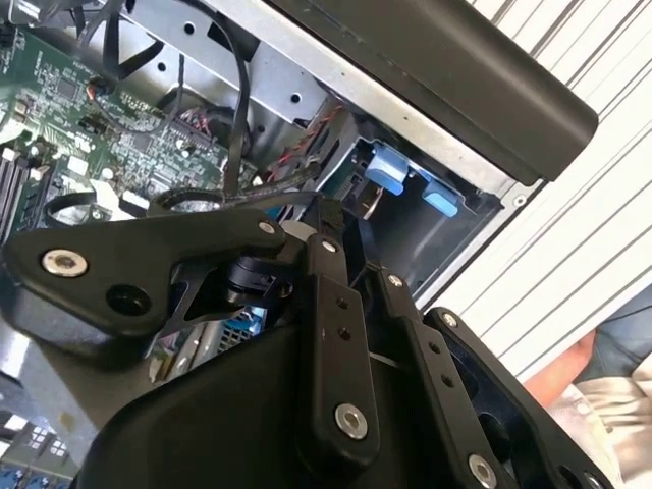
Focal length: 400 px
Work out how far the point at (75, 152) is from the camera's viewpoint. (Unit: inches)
12.0 inches.
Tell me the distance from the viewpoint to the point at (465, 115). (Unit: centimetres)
14.8 centimetres.
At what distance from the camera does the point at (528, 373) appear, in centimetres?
46.3 centimetres.
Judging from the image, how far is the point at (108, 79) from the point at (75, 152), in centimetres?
6.4 centimetres.
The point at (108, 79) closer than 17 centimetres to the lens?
No.
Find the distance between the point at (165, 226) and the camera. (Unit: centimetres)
9.0 centimetres.
